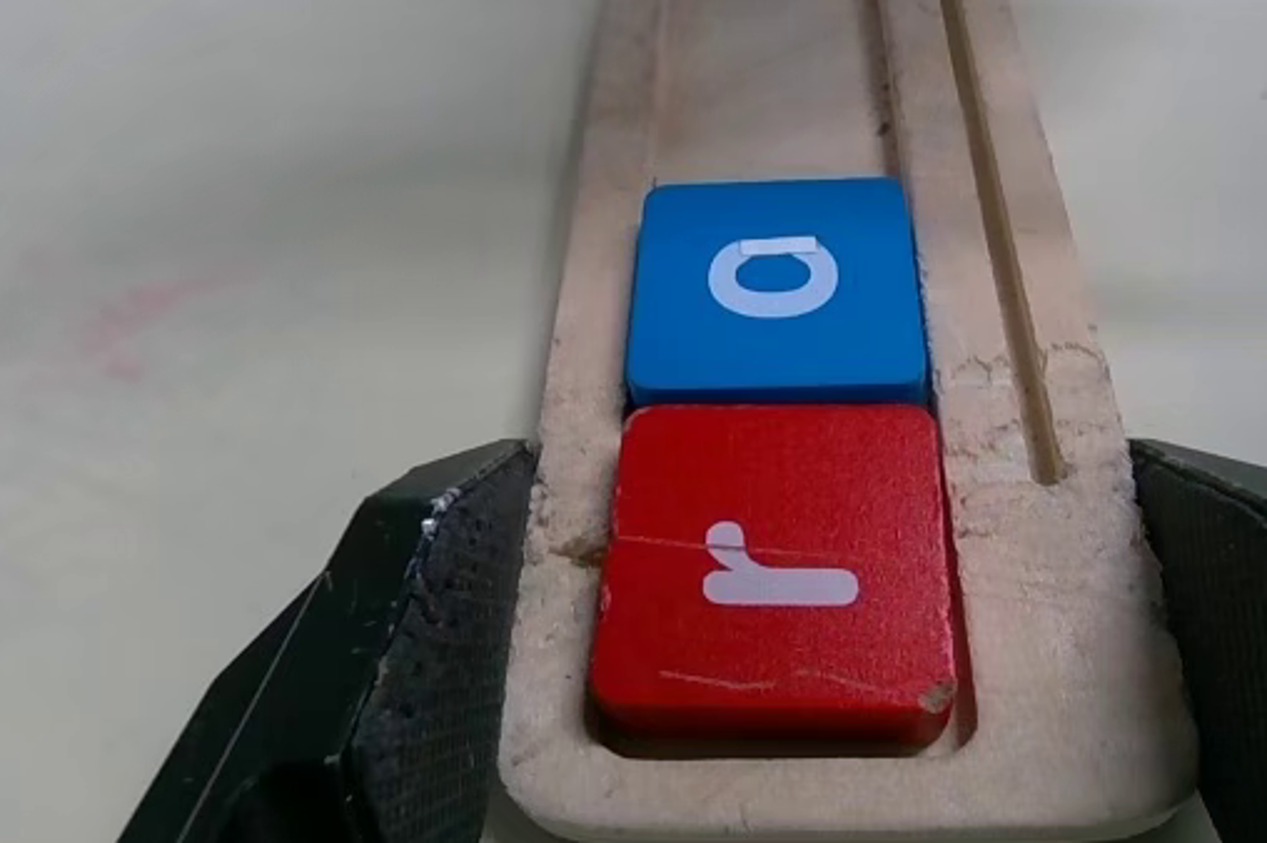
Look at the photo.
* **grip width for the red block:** 31 millimeters.
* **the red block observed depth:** 86 millimeters.
